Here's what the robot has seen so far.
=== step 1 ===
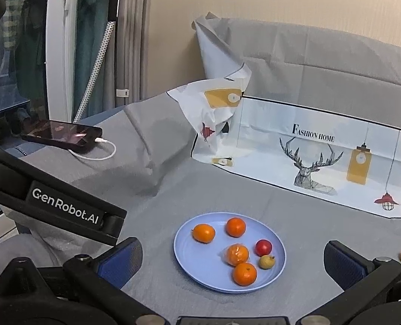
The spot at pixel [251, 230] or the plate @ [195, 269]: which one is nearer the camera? The plate @ [195, 269]
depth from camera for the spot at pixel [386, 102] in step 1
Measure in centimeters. 63.7 cm
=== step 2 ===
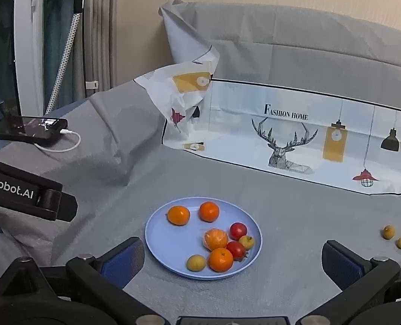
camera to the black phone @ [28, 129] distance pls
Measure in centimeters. 43.0 cm
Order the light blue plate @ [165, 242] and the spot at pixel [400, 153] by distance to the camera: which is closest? The light blue plate @ [165, 242]
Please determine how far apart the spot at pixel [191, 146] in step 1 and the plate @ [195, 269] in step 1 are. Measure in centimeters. 36.9 cm
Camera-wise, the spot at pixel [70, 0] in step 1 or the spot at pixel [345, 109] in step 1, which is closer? The spot at pixel [345, 109] in step 1
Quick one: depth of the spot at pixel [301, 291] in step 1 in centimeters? 40.0 cm
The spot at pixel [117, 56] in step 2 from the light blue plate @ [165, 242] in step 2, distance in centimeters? 97.4 cm
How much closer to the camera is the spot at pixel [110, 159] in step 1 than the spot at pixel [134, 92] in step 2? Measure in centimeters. 15.9 cm
